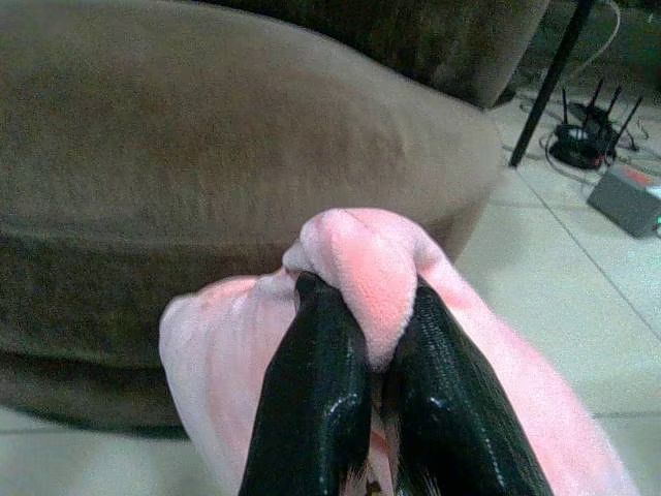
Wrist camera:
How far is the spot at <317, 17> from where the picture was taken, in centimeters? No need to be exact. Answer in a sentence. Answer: Measured from the camera, the spot at <317, 17> is 60 cm away.
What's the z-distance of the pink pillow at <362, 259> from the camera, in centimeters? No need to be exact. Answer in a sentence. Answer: Seen from the camera, the pink pillow at <362, 259> lies at a depth of 7 cm.
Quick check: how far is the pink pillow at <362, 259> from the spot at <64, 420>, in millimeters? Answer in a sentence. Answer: The distance from the pink pillow at <362, 259> to the spot at <64, 420> is 591 mm.
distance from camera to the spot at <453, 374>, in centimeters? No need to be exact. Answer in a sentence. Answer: The spot at <453, 374> is at a depth of 6 cm.
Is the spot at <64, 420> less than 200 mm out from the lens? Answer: No.
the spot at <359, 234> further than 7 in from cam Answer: No.
